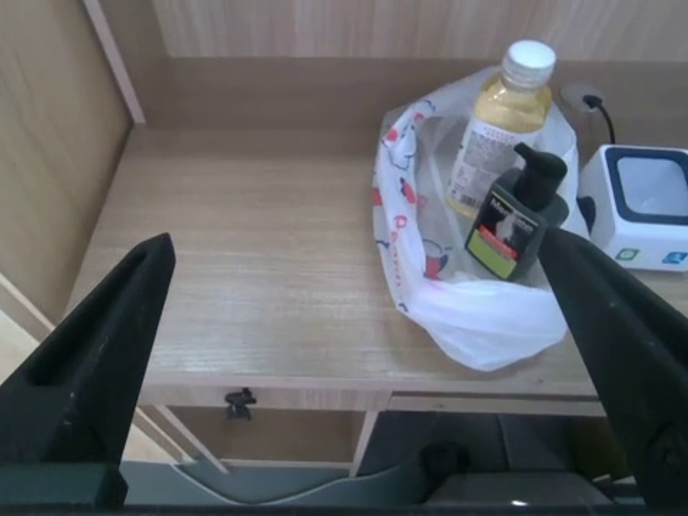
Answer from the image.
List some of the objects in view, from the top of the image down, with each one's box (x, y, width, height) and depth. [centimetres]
- clear bottle with yellow liquid: [446, 40, 110, 179]; 40.8 cm
- white plastic bag: [373, 69, 215, 302]; 38.1 cm

